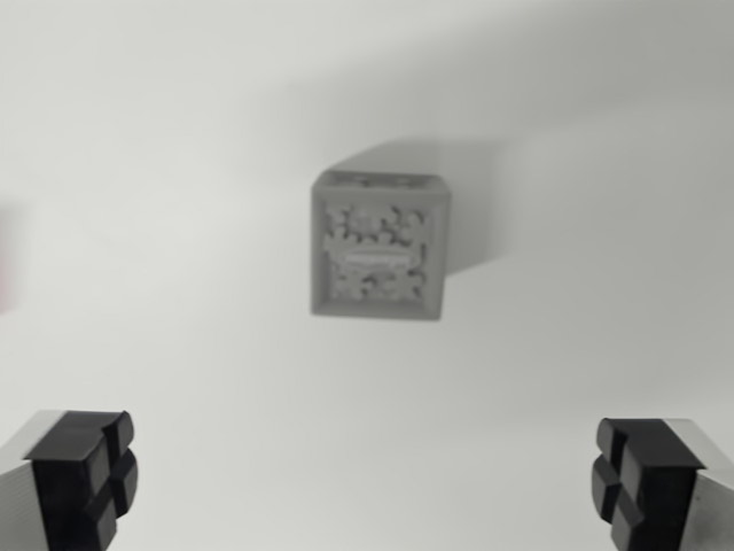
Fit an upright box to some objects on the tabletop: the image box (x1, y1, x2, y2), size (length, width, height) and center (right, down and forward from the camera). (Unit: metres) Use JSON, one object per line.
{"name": "gray cube", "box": [312, 171, 451, 319], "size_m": [0.054, 0.053, 0.051], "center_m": [0.006, -0.016, 0.257]}

